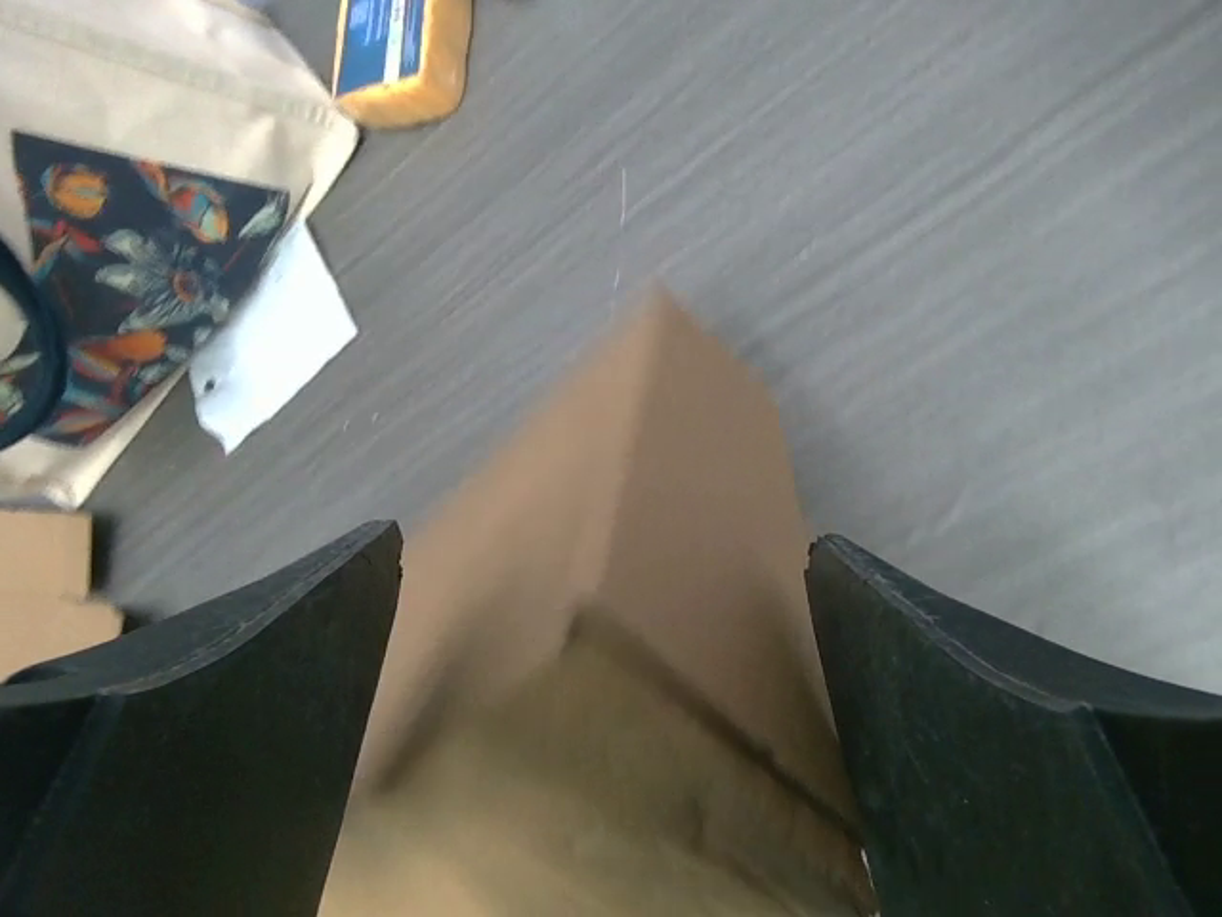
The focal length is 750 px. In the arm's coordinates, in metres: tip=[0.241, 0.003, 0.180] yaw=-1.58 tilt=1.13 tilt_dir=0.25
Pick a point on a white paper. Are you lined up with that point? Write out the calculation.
White paper: pixel (294, 323)
Spot straight below the gripper: (809, 577)
Gap right in the image ~ -0.293 m
Gap up in the image ~ 0.150 m
Image right, in the arm's axes = (cos(yaw), sin(yaw)) = (cos(-1.58), sin(-1.58)) = (-0.009, -1.000)
Image up, in the arm's axes = (-sin(yaw), cos(yaw)) = (1.000, -0.009)
Move = gap right * image right + gap up * image up = -0.293 * (-0.009, -1.000) + 0.150 * (1.000, -0.009) = (0.153, 0.292) m
New position = tip + move = (0.241, 0.003) + (0.153, 0.292) = (0.394, 0.295) m
Length of the move = sqrt(0.153**2 + 0.292**2) = 0.330 m
Lined up (within 0.02 m)? 0.330 >= 0.02, so no
